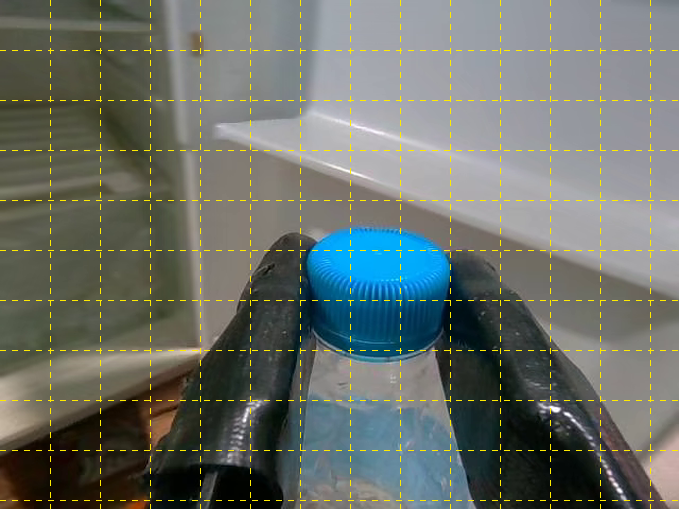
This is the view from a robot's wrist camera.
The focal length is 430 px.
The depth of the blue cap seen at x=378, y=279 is 7.6 centimeters.
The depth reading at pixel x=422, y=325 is 7.9 centimeters.
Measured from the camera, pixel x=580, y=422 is 5.6 centimeters away.
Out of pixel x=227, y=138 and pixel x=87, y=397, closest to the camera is pixel x=227, y=138.
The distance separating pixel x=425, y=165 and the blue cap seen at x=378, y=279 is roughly 19.7 centimeters.
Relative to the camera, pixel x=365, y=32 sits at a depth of 27.5 centimeters.
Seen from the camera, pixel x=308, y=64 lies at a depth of 30.5 centimeters.
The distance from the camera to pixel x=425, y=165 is 25.9 centimeters.
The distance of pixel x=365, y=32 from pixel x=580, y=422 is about 27.4 centimeters.
